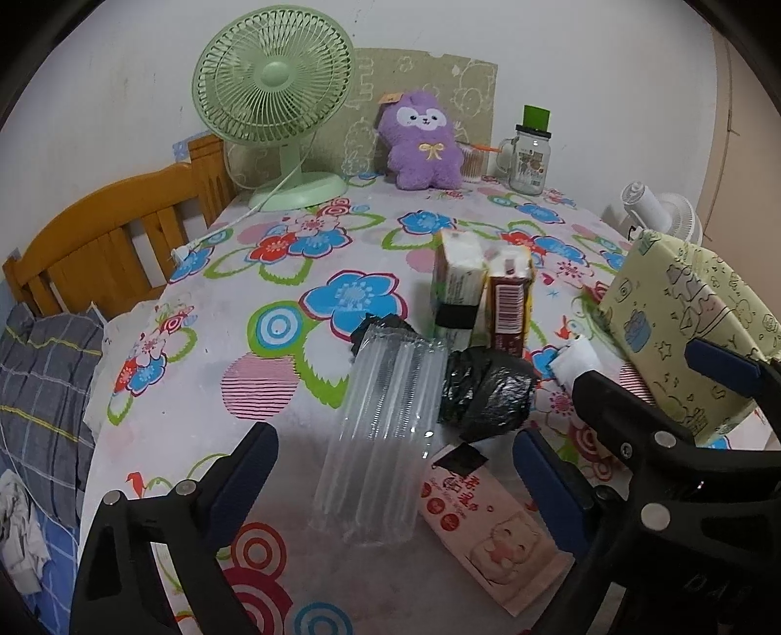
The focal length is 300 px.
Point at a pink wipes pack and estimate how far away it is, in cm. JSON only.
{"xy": [488, 528], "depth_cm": 11.4}
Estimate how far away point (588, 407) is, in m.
0.09
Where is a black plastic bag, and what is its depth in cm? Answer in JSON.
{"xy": [488, 396], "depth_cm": 13.9}
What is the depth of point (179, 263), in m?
0.30
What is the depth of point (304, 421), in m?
0.17
